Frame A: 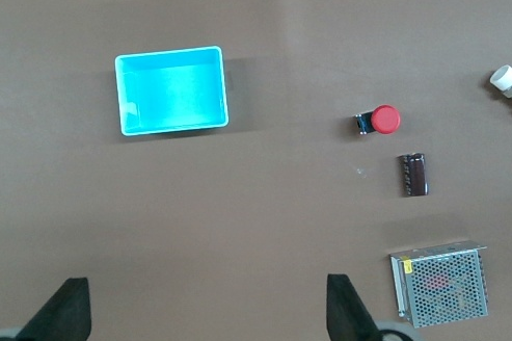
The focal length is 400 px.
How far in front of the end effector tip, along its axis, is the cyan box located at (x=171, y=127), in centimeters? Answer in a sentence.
Only counting the approach direction, the cyan box located at (x=171, y=127) is forward of the fingertip plane by 43.4 cm.
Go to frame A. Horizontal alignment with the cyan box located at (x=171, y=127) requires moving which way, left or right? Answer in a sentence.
Relative to the gripper, the cyan box located at (x=171, y=127) is on the left.
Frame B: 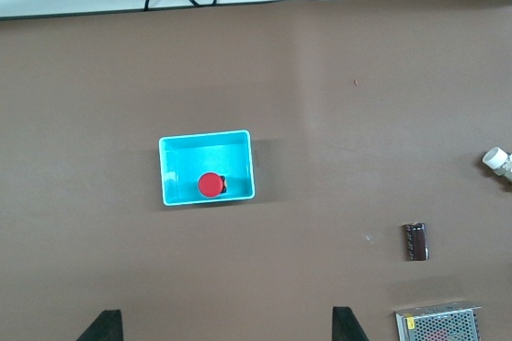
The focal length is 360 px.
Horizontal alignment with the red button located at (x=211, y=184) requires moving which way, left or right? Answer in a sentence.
Relative to the gripper, the red button located at (x=211, y=184) is on the left.
